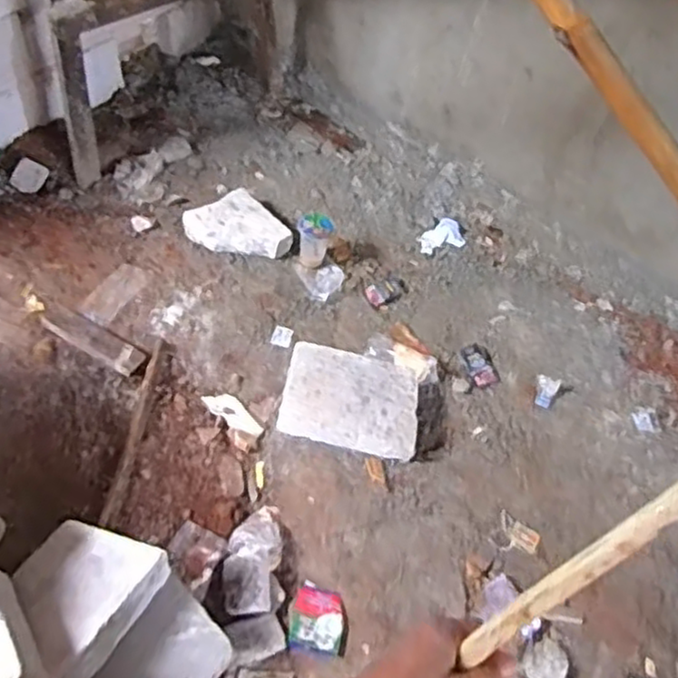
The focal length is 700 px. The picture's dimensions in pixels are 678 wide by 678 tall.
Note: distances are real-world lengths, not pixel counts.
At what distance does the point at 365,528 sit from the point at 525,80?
113.8 cm

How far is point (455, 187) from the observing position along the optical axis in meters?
1.971

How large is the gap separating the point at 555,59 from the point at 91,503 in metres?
1.438

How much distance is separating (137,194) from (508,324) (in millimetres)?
1051

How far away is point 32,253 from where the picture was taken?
171.1 centimetres

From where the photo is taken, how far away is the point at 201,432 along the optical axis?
5.092 ft

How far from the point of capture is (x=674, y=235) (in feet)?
5.879

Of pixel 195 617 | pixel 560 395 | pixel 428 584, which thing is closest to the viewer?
pixel 195 617

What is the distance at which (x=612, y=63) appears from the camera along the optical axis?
91.7 cm

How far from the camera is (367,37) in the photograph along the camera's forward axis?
190.8 cm

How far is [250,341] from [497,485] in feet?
2.084

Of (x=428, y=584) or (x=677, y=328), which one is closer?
(x=428, y=584)

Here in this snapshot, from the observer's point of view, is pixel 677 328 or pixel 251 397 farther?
pixel 677 328

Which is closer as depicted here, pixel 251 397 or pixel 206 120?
pixel 251 397

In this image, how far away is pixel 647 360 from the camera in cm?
173.6

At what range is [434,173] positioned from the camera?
1987 millimetres

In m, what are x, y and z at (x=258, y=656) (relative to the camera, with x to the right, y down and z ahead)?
(-0.144, 0.553, 1.327)

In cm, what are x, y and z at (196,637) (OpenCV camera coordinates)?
(-23.9, 49.1, 124.4)

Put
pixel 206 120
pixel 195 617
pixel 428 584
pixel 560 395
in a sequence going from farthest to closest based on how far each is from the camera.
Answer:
pixel 206 120, pixel 560 395, pixel 428 584, pixel 195 617

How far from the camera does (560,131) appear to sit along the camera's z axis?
5.814 feet

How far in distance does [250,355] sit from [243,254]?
0.315m

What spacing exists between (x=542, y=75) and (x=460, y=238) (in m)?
0.468

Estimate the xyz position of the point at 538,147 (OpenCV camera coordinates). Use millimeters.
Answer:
(533, -514, 1831)
